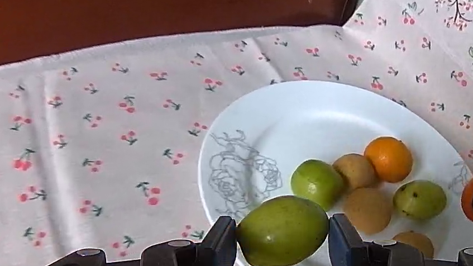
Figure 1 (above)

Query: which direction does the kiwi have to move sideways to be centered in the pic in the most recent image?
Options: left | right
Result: left
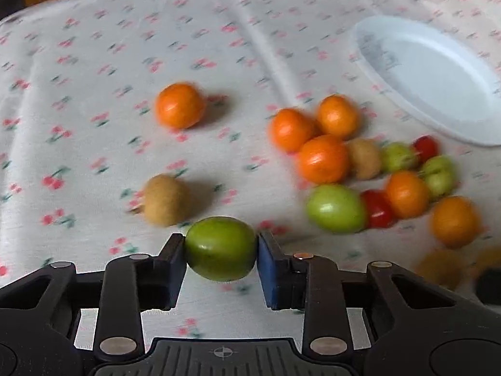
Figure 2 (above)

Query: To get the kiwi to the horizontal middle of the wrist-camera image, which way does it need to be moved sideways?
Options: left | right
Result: right
